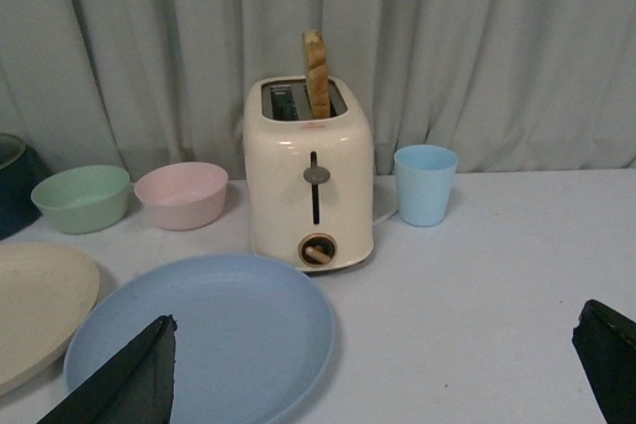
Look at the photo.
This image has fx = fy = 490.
Compute the up-down displacement of the blue plate at 211,343 from the gripper's pointing axis in the tool frame.
=> 10 inches down
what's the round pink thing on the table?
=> a small bowl
Where is the blue plate at 211,343 left-right relative to the gripper fingers, and how far?
=> 4 inches to the left
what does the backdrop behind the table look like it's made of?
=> it looks like draped grey fabric.
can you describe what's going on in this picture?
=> a cream toaster with a slice of bread sticking out of the top sits on a white table in front of a grey curtain. around it are a few plates, some bowls and a light blue cup. two dark gripper fingers poke in at the bottom left and the right edge.
